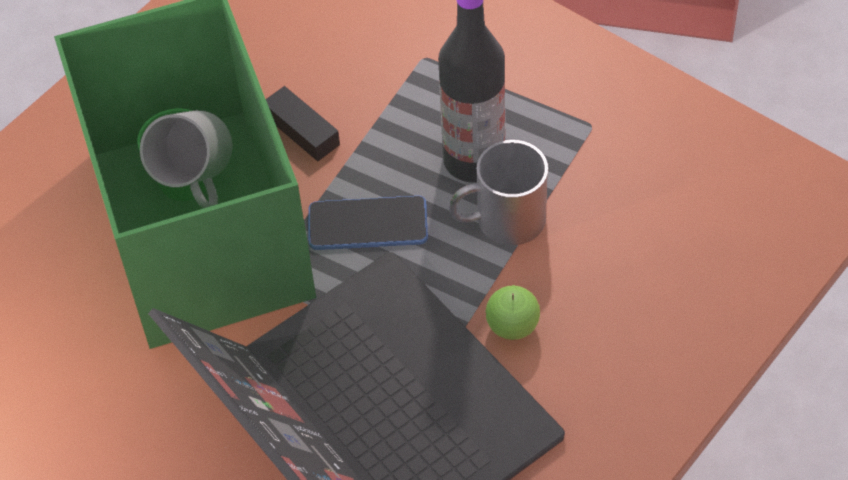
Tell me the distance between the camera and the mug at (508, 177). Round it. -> 7 ft.
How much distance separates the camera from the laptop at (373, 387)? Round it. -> 6 ft.
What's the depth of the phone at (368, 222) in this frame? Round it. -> 7 ft.
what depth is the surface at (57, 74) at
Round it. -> 11 ft.
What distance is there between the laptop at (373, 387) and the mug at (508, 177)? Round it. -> 1 ft.
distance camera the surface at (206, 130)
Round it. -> 6 ft.
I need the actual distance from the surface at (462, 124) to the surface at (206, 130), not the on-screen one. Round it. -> 1 ft.
